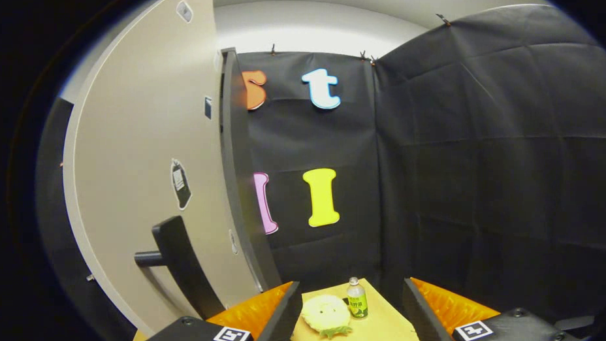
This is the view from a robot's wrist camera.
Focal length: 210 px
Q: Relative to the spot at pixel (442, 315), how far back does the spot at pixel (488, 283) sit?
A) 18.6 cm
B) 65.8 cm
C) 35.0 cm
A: C
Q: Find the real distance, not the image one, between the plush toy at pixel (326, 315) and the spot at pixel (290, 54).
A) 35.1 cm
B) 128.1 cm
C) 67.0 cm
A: B
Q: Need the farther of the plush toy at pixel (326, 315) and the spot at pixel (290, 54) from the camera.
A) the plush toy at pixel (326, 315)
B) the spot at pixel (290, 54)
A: B
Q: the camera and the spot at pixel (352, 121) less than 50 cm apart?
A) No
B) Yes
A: A
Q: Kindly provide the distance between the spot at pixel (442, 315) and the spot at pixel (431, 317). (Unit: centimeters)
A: 0.6 cm
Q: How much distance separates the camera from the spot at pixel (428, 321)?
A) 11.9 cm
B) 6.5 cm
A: B
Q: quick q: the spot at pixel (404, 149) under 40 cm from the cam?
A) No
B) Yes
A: A
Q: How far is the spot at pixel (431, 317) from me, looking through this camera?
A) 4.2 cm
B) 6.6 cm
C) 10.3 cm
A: B
